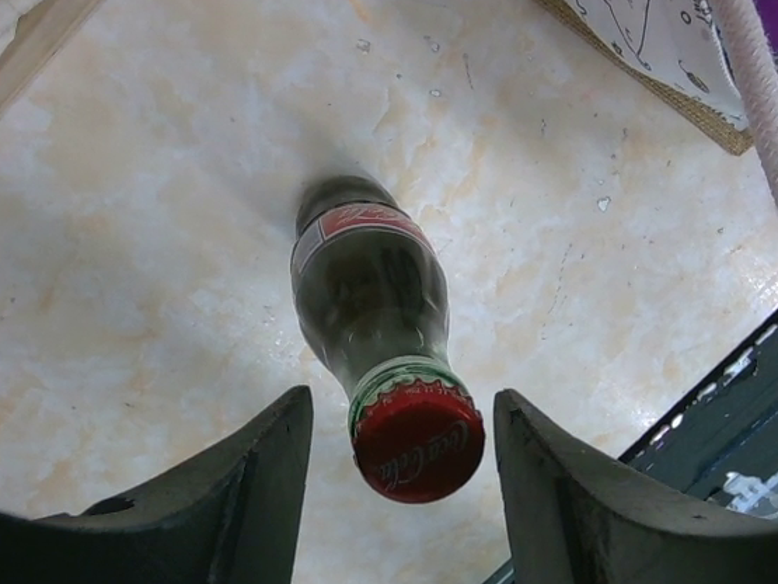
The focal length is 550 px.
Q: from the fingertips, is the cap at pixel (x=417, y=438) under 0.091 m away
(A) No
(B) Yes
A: B
